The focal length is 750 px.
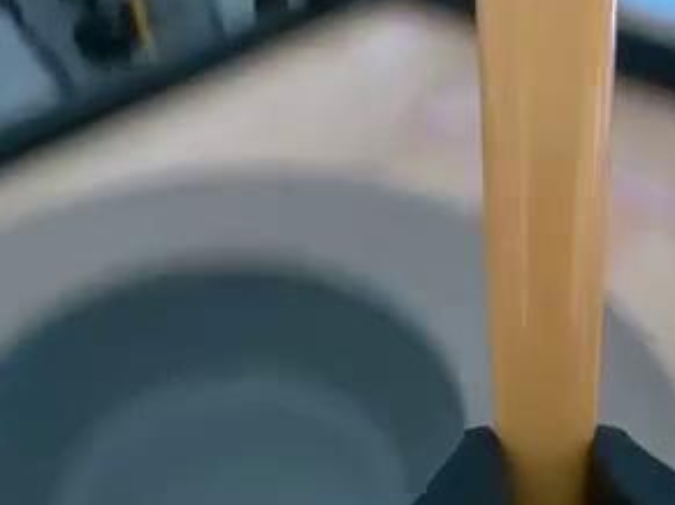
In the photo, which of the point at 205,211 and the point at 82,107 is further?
the point at 82,107

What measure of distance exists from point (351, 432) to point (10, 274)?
0.189m

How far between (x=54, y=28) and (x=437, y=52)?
5.684ft

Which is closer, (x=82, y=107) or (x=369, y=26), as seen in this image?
(x=82, y=107)

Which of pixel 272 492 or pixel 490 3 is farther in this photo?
pixel 272 492

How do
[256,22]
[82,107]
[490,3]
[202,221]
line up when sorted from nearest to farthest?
[490,3]
[202,221]
[82,107]
[256,22]

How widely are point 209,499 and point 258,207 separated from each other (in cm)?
19.6

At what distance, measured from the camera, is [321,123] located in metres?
0.518

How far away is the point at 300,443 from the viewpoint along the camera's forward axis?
0.303 meters

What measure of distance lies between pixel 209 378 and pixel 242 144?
0.713 feet

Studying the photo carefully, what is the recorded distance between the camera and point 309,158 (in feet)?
1.592

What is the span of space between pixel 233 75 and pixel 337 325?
0.316 metres

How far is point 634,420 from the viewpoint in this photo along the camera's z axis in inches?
12.65

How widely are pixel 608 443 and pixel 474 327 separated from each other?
0.276m

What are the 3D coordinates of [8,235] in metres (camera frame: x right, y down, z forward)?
(-0.160, -0.007, 0.409)

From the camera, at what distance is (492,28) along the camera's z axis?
0.090 meters

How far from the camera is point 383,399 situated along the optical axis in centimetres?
29.8

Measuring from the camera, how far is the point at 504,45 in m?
0.090

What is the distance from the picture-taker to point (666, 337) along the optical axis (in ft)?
1.205

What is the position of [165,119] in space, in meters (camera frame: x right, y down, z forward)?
(-0.105, -0.083, 0.512)

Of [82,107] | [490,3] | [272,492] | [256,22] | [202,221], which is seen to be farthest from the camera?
[256,22]

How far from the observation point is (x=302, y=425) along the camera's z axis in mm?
309

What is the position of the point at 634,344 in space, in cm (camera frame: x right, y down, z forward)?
(14.9, 4.6, 35.9)
